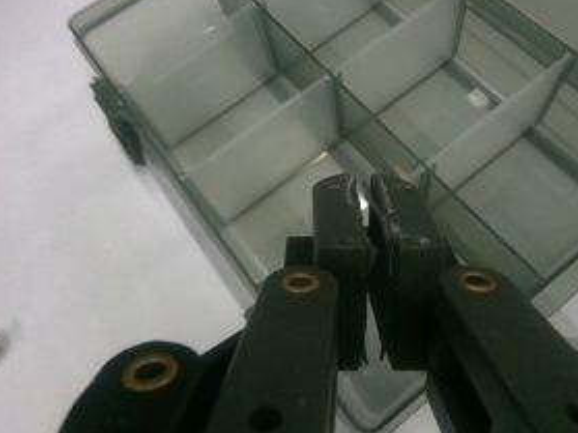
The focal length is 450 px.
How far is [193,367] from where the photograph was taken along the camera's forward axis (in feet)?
0.206

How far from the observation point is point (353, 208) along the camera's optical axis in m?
0.098

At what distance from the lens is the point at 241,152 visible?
15.7 centimetres

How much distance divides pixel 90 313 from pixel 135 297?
0.020m

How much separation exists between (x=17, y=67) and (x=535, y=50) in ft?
0.824

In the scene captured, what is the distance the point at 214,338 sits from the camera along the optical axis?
0.173 m

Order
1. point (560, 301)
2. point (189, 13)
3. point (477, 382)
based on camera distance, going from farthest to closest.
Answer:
point (189, 13), point (560, 301), point (477, 382)

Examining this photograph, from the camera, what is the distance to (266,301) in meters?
0.073

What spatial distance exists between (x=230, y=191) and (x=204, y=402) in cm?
11.5

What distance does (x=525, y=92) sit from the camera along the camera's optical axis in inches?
5.50

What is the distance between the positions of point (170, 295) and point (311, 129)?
0.086m

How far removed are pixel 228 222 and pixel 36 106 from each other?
0.417 feet

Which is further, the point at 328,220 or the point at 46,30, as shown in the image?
the point at 46,30

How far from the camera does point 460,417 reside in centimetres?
6.8

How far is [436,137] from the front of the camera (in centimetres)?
18.4

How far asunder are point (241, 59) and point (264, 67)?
1.5 cm

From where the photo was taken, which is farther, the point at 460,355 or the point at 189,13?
the point at 189,13

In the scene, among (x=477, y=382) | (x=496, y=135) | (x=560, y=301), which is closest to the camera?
(x=477, y=382)

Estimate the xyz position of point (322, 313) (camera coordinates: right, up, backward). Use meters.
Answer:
(0.005, -0.015, -0.069)

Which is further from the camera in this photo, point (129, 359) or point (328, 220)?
point (328, 220)

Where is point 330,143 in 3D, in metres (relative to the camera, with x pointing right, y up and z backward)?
(0.018, 0.030, -0.189)

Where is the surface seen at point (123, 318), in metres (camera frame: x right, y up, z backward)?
(-0.066, -0.041, -0.184)

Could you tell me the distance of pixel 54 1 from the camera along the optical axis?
10.47 inches
